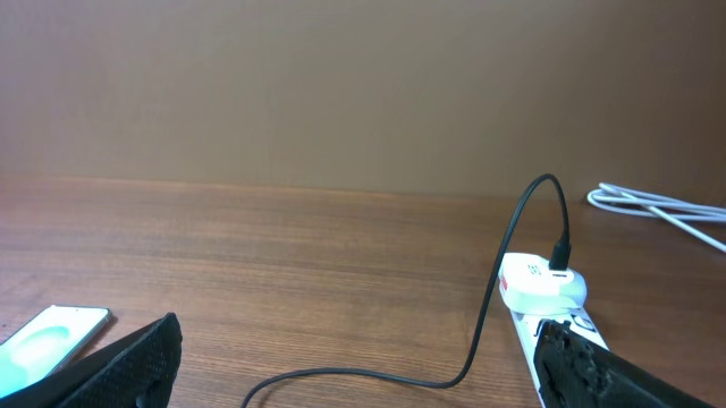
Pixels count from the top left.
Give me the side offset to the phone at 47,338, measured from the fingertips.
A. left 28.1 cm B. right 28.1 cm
A. left 28.1 cm
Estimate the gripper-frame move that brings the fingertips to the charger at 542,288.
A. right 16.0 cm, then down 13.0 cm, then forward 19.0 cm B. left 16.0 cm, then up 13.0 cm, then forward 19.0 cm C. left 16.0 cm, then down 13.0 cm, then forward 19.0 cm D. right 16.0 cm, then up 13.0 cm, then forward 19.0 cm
A. right 16.0 cm, then down 13.0 cm, then forward 19.0 cm
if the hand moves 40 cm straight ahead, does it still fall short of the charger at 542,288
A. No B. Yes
A. No
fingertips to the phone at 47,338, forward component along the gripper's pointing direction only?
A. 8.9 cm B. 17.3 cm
B. 17.3 cm
